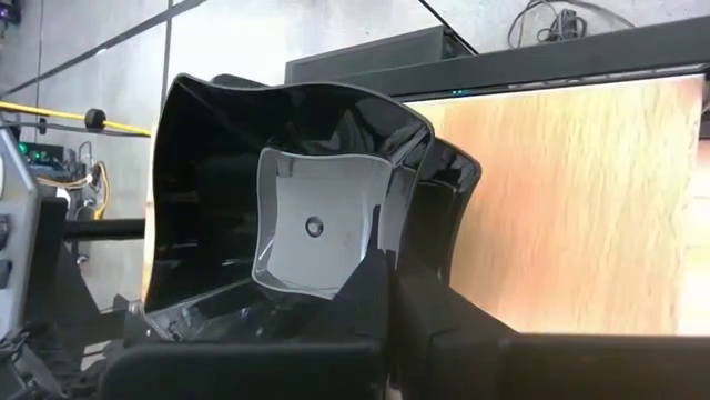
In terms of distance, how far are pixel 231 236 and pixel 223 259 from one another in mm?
10

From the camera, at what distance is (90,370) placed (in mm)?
510

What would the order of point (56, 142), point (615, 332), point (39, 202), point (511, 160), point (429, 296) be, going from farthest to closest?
point (56, 142) → point (39, 202) → point (511, 160) → point (615, 332) → point (429, 296)

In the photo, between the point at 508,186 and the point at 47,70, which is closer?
the point at 508,186

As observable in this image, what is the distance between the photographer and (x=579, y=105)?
12.3cm

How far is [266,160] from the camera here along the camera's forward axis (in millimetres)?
151

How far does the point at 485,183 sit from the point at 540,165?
21 millimetres

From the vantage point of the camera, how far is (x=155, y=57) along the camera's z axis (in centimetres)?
250.5

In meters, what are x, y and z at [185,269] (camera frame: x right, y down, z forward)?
(-0.068, 0.027, 0.147)

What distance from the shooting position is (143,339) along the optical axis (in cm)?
62.9

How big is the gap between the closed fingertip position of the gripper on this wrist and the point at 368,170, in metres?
0.040

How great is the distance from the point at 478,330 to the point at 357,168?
0.086 metres

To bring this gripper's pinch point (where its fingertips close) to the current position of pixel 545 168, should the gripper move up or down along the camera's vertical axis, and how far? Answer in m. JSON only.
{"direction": "up", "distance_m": 0.031}

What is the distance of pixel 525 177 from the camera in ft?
0.436

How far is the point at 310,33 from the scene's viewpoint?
1597 millimetres

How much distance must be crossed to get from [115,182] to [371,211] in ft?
10.816

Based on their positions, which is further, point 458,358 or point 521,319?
point 521,319

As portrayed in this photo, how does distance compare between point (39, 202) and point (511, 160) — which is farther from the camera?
point (39, 202)

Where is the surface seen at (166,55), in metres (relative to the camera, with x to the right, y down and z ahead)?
(-1.245, -0.989, 2.401)

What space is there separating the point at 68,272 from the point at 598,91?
3.433ft

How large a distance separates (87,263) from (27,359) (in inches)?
126.61

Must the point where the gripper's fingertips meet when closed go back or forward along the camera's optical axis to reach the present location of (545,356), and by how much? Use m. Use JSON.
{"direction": "back", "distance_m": 0.074}

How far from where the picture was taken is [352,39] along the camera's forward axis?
1.453m

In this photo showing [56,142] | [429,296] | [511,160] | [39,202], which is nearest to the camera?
[429,296]

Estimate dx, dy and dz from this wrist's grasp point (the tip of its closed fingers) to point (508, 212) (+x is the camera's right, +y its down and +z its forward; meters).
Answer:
(0.049, -0.015, 0.027)

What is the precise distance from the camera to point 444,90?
155mm

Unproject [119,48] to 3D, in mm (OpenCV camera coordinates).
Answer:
(-1891, -1249, 2893)
